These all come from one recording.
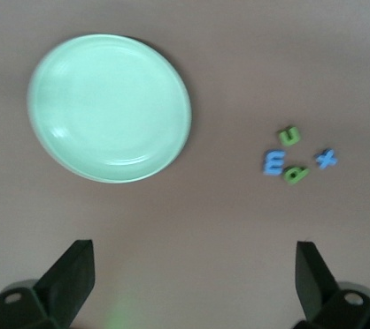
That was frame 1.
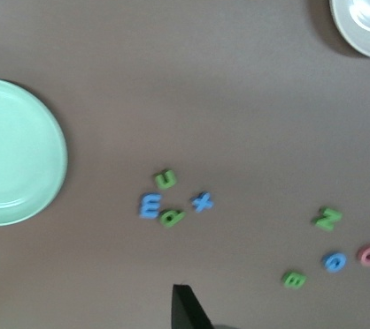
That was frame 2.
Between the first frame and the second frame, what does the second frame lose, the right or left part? left
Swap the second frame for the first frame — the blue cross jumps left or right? right
